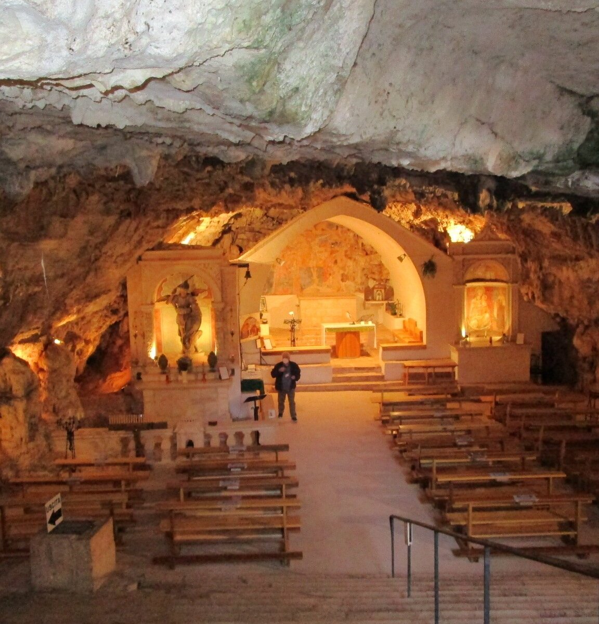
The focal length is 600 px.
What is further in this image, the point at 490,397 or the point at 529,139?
the point at 490,397

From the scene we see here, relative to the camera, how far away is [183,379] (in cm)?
1395

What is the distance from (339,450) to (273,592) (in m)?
5.30

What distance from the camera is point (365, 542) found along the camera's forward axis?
823cm

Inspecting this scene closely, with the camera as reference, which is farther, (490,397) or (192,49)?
(490,397)

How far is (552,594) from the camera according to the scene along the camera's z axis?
20.5 ft

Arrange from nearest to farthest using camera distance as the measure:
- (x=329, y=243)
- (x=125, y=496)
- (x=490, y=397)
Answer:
(x=125, y=496)
(x=490, y=397)
(x=329, y=243)

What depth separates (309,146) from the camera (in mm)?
6059

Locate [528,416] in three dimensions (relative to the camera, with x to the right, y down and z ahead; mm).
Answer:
(4733, 2159, 12516)

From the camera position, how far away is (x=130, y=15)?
2969mm

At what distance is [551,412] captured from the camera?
12.5m

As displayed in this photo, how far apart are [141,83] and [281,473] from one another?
6.54m

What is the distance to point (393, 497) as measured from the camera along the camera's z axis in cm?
956

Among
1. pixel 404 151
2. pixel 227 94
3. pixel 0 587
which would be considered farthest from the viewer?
pixel 0 587

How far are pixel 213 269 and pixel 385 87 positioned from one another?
10.3 meters

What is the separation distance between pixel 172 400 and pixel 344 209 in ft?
24.4

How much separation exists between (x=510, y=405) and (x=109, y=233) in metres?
9.13

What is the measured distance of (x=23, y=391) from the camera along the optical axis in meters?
11.0

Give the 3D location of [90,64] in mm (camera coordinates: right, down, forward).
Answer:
(-1181, -1398, 3418)

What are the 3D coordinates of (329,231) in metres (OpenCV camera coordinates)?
(1.11, -2.96, 22.12)

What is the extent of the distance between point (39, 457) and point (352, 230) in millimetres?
13410

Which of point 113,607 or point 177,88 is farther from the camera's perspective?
point 113,607

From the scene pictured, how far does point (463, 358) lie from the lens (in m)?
16.9
